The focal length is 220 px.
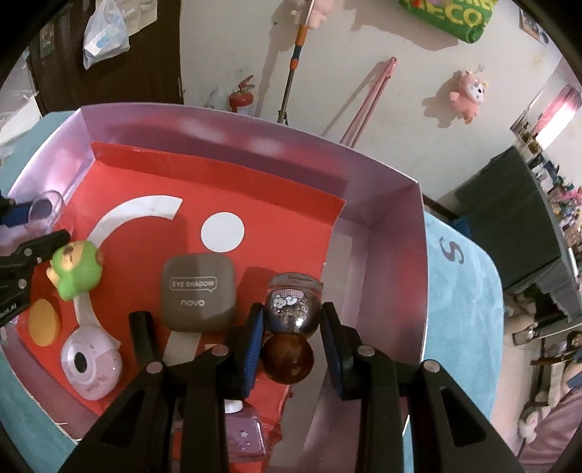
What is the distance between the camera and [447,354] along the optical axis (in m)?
0.154

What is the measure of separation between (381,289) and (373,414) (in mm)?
99

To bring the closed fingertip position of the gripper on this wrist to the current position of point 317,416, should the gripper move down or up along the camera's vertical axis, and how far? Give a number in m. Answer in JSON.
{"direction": "down", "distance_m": 0.073}

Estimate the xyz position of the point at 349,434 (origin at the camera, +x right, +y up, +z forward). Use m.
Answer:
(0.034, -0.106, 0.095)

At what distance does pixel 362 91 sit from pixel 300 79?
0.981ft

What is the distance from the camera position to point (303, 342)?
0.098 m

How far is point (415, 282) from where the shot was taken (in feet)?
0.339

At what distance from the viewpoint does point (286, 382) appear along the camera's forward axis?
92mm

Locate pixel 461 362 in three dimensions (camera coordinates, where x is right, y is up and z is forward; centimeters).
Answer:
(16.7, -10.8, 15.2)

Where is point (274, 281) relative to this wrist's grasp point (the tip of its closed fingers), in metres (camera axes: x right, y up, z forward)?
(-0.010, 0.021, -0.012)

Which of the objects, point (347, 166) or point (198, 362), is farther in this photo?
point (347, 166)

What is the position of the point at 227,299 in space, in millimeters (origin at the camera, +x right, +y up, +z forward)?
(-36, -27, 122)

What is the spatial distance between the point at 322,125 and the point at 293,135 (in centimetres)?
111.3

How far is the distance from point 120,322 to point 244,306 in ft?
0.305

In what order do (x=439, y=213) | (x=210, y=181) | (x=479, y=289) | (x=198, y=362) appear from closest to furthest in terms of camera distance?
(x=198, y=362) → (x=210, y=181) → (x=479, y=289) → (x=439, y=213)

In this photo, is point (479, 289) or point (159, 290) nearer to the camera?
point (159, 290)

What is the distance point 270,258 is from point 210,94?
51.93 inches

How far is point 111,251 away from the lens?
133 millimetres

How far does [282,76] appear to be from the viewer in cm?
83.1

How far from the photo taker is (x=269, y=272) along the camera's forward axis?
14.9cm

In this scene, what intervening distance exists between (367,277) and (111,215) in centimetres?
21.6

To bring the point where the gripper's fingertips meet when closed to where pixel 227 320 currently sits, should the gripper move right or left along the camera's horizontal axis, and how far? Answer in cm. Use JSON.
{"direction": "left", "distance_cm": 3.8}

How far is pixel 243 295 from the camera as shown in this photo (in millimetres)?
141

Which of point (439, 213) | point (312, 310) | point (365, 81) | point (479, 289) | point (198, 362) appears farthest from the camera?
point (439, 213)

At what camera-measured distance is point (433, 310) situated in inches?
6.63

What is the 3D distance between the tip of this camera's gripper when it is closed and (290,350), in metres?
0.037
